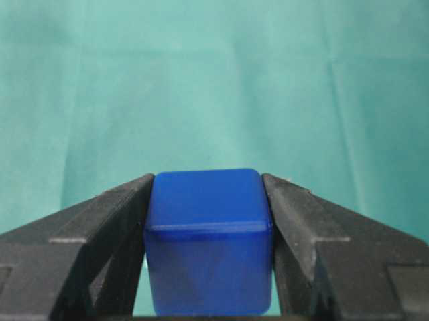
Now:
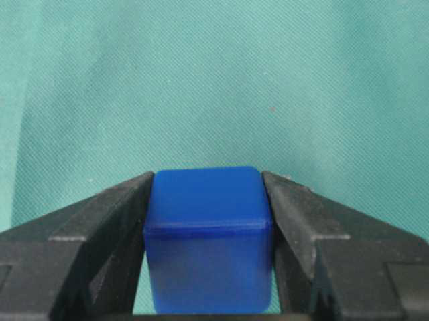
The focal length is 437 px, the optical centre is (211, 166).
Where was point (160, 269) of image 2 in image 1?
moved
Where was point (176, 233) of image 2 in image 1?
moved
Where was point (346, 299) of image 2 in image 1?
on the gripper
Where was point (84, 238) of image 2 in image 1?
on the gripper
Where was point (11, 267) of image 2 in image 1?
on the gripper
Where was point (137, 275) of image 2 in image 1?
on the gripper
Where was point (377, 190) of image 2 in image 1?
hidden
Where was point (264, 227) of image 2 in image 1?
moved
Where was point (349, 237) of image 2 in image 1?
on the gripper
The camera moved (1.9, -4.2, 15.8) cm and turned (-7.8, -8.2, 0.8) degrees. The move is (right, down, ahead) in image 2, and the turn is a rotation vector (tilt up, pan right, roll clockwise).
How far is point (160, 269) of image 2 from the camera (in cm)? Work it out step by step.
Match in image 1: it moved, so can't triangulate
Depth by eye ≈ 12.8 cm
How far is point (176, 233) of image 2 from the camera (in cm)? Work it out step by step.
Match in image 1: it moved, so can't triangulate
Depth by eye ≈ 12.5 cm
